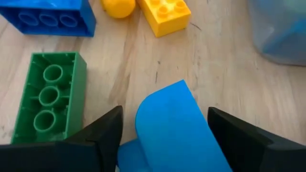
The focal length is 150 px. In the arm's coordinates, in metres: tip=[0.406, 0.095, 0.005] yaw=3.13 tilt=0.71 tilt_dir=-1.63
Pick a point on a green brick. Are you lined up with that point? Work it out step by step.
Green brick: at (48, 95)
Going straight down, the gripper lands at: (168, 113)
Offset right in the image ~ -0.075 m
Offset up in the image ~ 0.006 m
Image right, in the arm's axes = (cos(yaw), sin(yaw)) = (cos(3.13), sin(3.13)) = (-1.000, 0.012)
Image up, in the arm's axes = (-sin(yaw), cos(yaw)) = (-0.012, -1.000)
Move = offset right * image right + offset up * image up = -0.075 * (-1.000, 0.012) + 0.006 * (-0.012, -1.000) = (0.075, -0.007) m
Goal = tip + move = (0.406, 0.095) + (0.075, -0.007) = (0.481, 0.088) m
Distance to move = sqrt(0.075**2 + (-0.007)**2) = 0.075 m
Lined up (within 0.02 m)? 0.075 >= 0.02, so no
